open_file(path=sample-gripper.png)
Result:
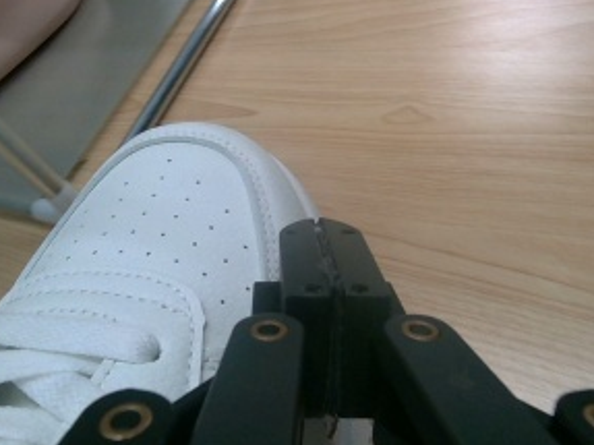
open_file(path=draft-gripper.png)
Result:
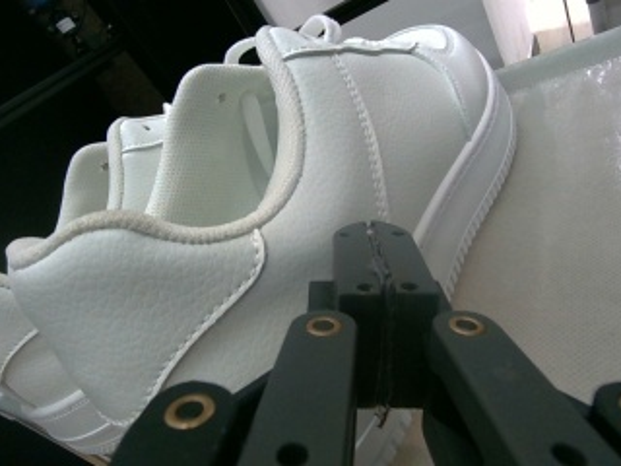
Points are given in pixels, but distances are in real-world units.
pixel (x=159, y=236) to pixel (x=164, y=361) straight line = 30 mm
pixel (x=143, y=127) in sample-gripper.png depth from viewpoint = 232 mm
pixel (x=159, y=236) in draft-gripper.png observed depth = 94 mm
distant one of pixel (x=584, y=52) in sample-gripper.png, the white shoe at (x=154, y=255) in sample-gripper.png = pixel (x=584, y=52) in sample-gripper.png
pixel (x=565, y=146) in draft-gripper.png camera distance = 185 mm
